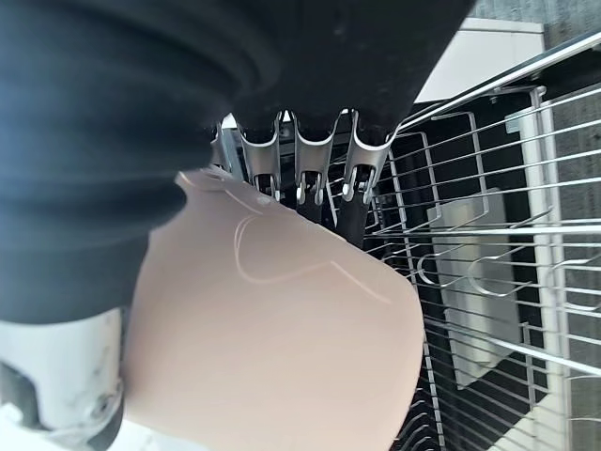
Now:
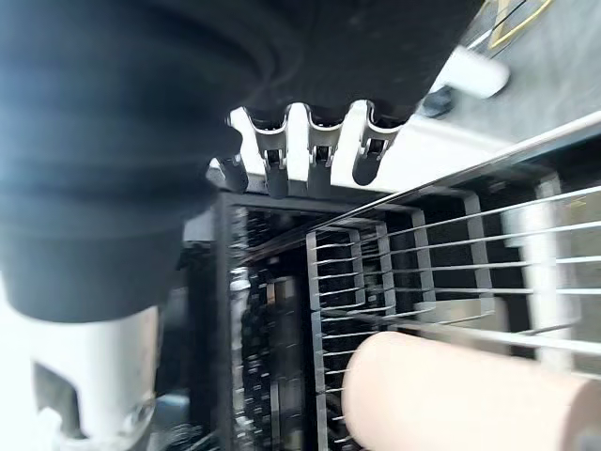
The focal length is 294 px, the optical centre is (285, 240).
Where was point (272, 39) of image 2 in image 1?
on the gripper
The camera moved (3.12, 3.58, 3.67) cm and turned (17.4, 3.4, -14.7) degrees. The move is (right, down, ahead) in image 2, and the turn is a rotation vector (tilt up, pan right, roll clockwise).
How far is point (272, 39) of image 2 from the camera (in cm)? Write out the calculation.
Same point in image 1: it moves with the camera, so can't triangulate
Estimated depth ~ 5.6 cm
